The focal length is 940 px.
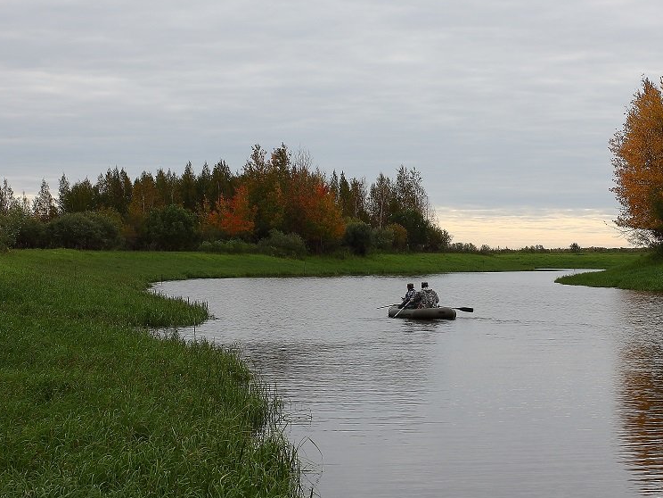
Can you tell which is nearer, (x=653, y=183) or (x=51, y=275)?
(x=51, y=275)

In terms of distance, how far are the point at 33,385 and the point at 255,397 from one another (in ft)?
10.9

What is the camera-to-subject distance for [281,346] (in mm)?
25166

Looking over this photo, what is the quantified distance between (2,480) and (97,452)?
136 centimetres

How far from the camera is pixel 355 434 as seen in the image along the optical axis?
535 inches

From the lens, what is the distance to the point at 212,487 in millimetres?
8963

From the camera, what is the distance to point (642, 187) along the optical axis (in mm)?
59803

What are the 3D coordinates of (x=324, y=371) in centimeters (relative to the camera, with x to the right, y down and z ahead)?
(-14, 264, 2017)

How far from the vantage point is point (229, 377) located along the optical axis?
16538mm

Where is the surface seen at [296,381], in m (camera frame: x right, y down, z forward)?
(-0.70, 2.64, 18.74)

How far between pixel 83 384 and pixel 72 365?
2035 millimetres

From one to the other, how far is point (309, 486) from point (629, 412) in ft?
21.9

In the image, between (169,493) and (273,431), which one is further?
(273,431)

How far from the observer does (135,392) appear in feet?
44.8

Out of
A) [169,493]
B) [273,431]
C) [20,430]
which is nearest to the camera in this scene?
[169,493]

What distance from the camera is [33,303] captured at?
2619 cm

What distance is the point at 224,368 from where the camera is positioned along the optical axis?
17699 millimetres

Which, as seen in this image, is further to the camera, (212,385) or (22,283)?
(22,283)

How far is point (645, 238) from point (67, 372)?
5348 centimetres

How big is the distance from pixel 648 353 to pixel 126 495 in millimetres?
17617

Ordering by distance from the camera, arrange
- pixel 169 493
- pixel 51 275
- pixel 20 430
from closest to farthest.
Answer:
pixel 169 493 < pixel 20 430 < pixel 51 275

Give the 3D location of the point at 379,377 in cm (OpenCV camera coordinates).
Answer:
(99, 265, 1937)

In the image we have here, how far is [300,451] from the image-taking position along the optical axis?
1256cm
